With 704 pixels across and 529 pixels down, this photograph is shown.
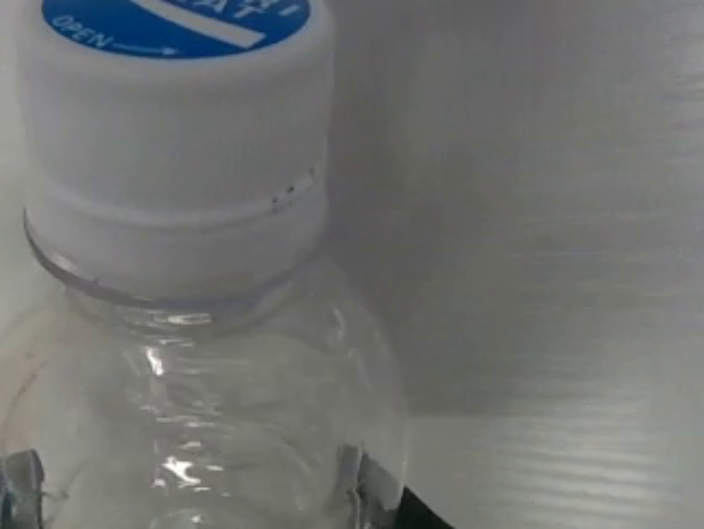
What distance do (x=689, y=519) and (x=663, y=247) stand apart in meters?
0.06

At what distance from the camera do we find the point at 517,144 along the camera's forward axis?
0.394 feet

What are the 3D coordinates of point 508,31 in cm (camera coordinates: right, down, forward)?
(1.9, -2.8, 11.2)

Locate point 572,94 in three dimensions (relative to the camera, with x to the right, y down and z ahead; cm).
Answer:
(2.7, -2.1, 11.5)

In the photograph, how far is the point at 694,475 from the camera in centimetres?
14.9

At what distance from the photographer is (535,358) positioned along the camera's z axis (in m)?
0.14

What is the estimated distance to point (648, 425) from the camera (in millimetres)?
144

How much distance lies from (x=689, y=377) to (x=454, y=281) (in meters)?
0.04

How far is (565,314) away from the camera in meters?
0.14

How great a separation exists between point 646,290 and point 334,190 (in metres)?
0.05

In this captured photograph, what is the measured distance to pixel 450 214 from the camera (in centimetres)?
12.8

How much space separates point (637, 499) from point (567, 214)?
5.9 centimetres

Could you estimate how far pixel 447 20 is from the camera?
112mm

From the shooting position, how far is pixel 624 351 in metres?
0.14

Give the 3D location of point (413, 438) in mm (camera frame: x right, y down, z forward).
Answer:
(11, 31, 156)

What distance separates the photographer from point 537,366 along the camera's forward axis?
0.14 metres

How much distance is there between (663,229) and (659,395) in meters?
0.03
